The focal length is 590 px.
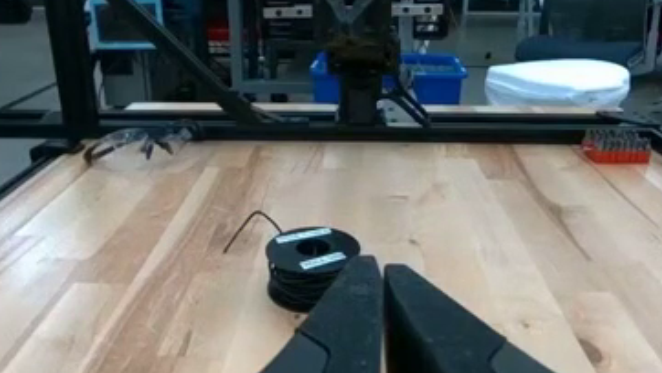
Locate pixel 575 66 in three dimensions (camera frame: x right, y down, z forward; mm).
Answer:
(803, -395, 1947)

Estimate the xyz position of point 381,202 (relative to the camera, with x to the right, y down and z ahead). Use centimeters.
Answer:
(4.9, 1.5, 58.0)

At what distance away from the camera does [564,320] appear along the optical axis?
1.307ft

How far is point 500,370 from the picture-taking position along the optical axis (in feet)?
0.219

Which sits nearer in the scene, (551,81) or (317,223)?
(317,223)

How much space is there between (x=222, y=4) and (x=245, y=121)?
2149 mm

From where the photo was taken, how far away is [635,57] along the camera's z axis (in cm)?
272.1

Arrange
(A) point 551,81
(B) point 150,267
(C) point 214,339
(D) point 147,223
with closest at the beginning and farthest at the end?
(C) point 214,339
(B) point 150,267
(D) point 147,223
(A) point 551,81

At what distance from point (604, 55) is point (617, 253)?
2527mm

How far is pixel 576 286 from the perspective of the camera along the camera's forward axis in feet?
1.443

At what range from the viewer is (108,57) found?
270.7 cm

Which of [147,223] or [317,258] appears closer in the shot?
[317,258]

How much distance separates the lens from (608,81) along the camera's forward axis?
181.1cm

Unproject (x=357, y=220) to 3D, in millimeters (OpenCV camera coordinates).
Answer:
(24, 31, 542)

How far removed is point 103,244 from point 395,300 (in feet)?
1.509

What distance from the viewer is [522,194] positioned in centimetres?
59.5

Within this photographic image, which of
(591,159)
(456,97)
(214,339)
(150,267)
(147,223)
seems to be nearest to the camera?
(214,339)

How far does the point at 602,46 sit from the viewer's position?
2.809m

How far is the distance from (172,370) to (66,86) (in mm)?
511

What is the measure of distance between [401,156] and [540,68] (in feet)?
4.613

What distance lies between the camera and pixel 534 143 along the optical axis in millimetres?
745

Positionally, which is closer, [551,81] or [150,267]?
[150,267]

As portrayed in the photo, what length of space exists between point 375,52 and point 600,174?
289 millimetres
